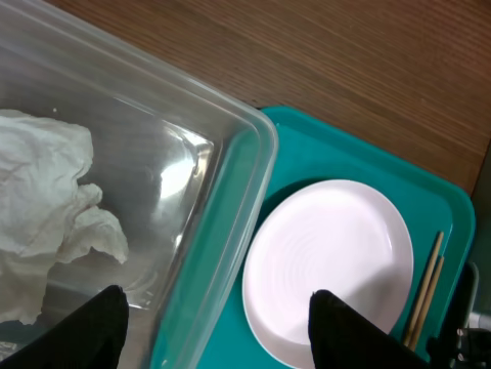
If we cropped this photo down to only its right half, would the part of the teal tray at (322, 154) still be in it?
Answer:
Yes.
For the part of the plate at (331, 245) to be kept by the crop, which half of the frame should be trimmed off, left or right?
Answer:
Left.
